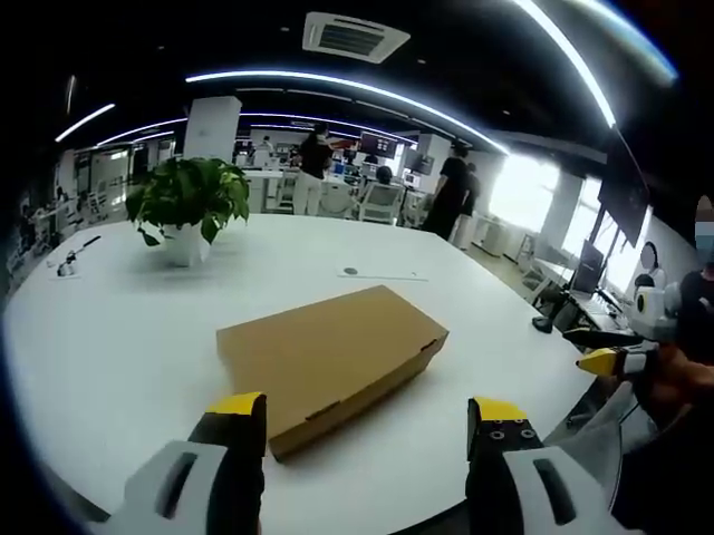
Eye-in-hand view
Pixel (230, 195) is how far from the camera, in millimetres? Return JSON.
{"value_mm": 490}

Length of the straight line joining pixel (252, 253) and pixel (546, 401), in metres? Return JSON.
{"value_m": 0.857}

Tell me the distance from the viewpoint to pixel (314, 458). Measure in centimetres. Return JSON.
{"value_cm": 22.3}

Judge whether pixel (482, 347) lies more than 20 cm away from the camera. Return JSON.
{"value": true}

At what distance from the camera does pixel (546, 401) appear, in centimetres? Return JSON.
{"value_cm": 35.1}

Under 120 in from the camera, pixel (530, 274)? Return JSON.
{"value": true}

